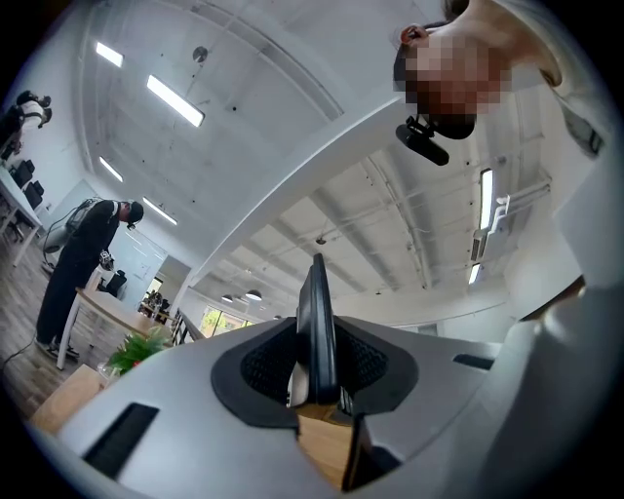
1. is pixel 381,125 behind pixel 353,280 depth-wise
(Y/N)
N
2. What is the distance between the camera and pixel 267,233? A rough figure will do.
4.2 metres
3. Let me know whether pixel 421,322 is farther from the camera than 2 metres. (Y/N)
Y
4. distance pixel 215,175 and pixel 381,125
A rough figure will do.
3.5 metres
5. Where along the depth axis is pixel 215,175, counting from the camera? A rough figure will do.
2.8 metres
